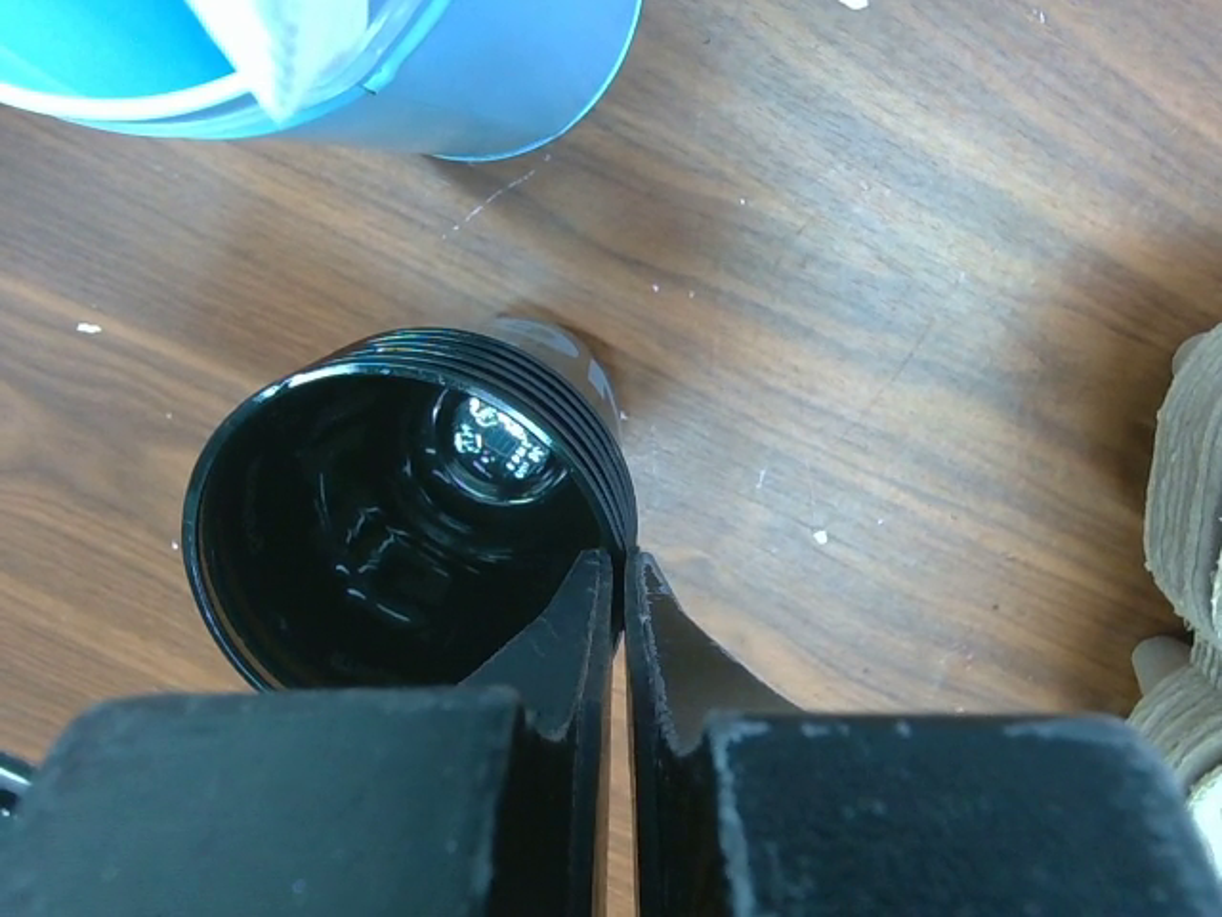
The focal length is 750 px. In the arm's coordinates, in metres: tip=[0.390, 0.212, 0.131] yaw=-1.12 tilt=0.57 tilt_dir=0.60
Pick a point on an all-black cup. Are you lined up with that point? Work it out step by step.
All-black cup: pixel (392, 507)
Going straight down, the gripper lands at: (655, 417)
Error right in the image ≈ -0.064 m
Error up in the image ≈ -0.007 m
Image right, in the arm's axes = (cos(yaw), sin(yaw)) = (cos(-1.12), sin(-1.12)) = (0.436, -0.900)
Image up, in the arm's axes = (-sin(yaw), cos(yaw)) = (0.900, 0.436)
Move = error right × image right + error up × image up = -0.064 × (0.436, -0.900) + (-0.007) × (0.900, 0.436) = (-0.034, 0.055) m
Target = tip + move = (0.390, 0.212) + (-0.034, 0.055) = (0.356, 0.267) m
Distance to move = √((-0.034)² + 0.055²) = 0.065 m
Lined up (within 0.02 m)? 0.065 ≥ 0.02, so no
